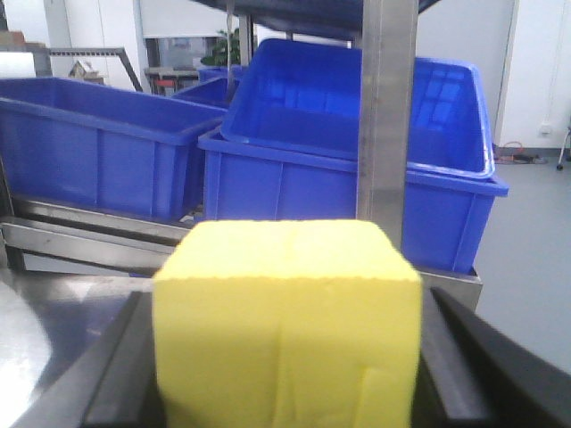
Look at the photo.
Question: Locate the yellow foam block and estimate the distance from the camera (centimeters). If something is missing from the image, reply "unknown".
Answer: 286,348, 8 centimeters

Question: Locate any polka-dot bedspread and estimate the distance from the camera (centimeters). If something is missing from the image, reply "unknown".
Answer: unknown

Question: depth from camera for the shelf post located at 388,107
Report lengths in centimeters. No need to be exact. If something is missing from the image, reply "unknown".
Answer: Around 53 centimeters.

